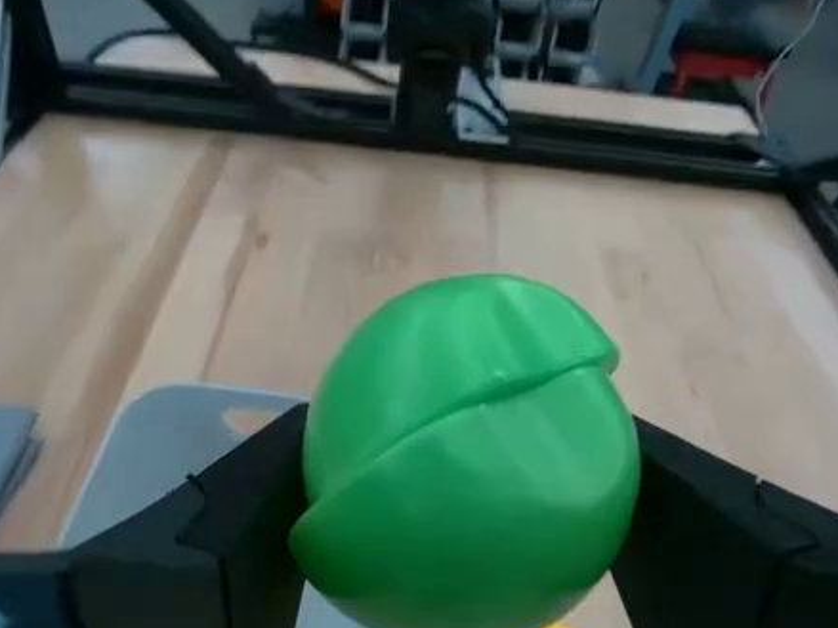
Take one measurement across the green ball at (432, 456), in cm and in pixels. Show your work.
True size ≈ 4.4 cm
Edges: (304, 439), (637, 485)
Size in pixels = √((637 − 304)² + (485 − 439)²) = 336 px
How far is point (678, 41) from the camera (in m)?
2.438
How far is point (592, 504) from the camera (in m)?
0.074
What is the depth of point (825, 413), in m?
0.414
